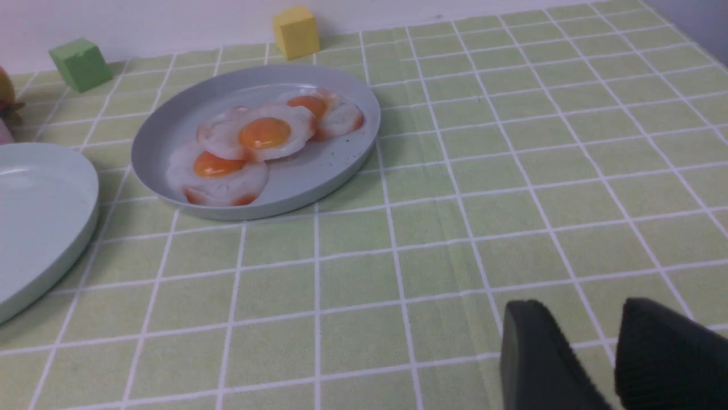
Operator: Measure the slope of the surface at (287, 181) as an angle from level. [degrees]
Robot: 1 degree
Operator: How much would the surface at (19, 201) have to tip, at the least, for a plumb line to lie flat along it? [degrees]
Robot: 88 degrees
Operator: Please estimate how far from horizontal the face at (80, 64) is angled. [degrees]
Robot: 89 degrees
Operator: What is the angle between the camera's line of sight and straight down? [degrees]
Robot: 48 degrees
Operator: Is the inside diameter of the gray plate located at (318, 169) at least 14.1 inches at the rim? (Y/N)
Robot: N
